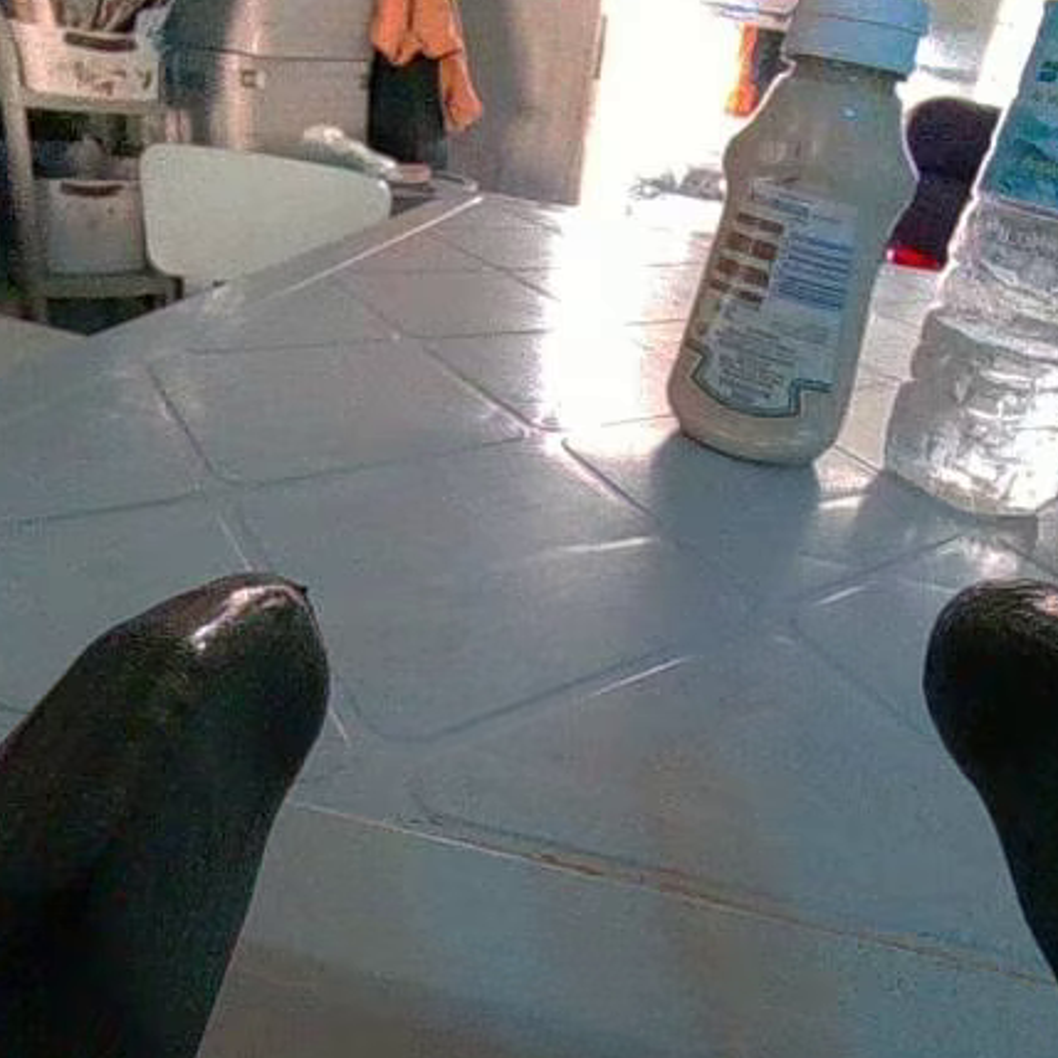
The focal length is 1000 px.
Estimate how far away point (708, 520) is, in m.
0.284
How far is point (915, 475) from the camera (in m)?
0.331
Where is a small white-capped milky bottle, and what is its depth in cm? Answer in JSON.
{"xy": [797, 231], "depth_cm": 29.3}
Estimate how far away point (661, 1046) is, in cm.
13.3
